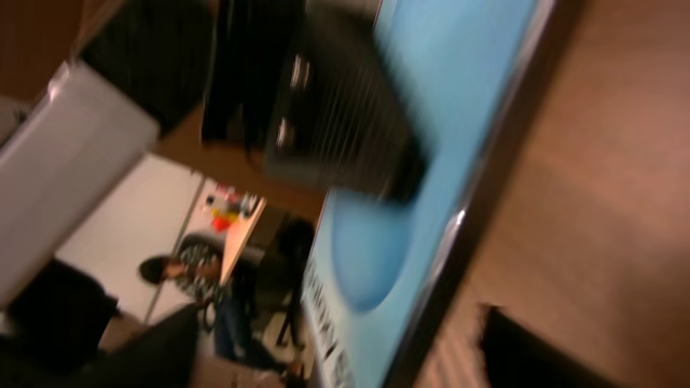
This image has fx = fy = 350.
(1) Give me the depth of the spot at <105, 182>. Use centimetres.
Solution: Roughly 20.9 cm from the viewpoint.
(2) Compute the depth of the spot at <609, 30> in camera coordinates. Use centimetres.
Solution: I'd estimate 36.3 cm.
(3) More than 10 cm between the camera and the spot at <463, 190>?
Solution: no
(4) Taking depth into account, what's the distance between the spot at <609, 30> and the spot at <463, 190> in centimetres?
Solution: 43.8 cm or so.
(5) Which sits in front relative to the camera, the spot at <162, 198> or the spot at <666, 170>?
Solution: Pretty sure it's the spot at <666, 170>.
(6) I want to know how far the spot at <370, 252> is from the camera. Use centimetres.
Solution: Estimated at 8.5 cm.
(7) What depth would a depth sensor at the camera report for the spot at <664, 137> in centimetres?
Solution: It's roughly 28.6 cm from the lens.
